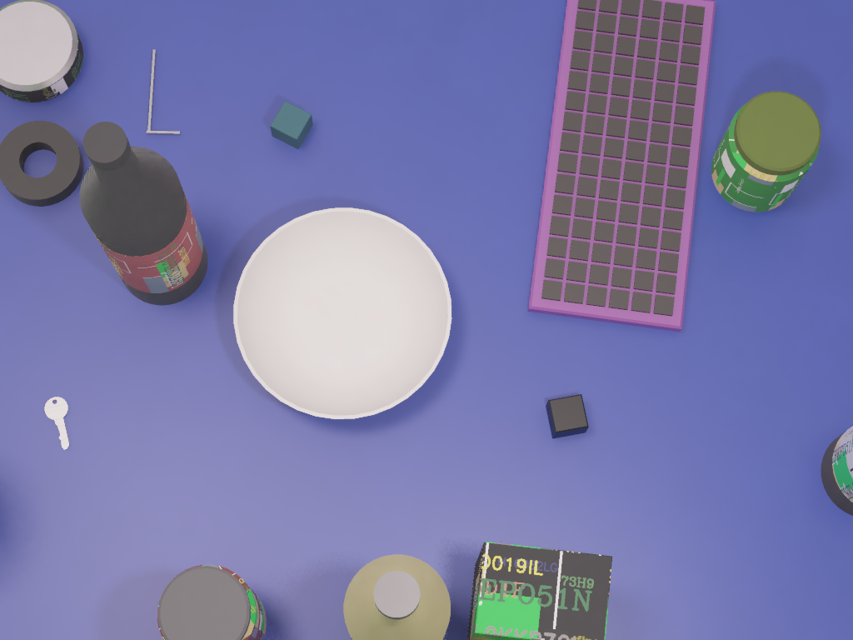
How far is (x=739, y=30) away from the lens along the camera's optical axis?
1537mm

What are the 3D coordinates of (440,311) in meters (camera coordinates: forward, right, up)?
(1.432, 0.011, 0.007)

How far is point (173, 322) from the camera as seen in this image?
146.6 cm

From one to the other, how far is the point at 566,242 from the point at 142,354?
14.60 inches

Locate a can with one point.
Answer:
[37,51]

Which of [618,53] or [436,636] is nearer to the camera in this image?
[436,636]

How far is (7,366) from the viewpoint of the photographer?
1.455 m

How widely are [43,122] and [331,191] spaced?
0.254 metres

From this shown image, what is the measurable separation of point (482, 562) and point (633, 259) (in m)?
0.341

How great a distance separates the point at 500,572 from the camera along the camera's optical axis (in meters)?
1.251

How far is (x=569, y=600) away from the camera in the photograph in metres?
1.247

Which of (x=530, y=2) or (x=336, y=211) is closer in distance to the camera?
(x=336, y=211)

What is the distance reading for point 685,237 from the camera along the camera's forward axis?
4.842 ft

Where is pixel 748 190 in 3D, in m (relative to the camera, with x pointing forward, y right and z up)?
(1.445, 0.268, 0.108)

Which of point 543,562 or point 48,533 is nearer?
point 543,562

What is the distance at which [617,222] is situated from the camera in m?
1.478

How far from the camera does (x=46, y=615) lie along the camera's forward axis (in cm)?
140.6

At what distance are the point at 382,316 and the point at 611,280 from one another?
0.196m
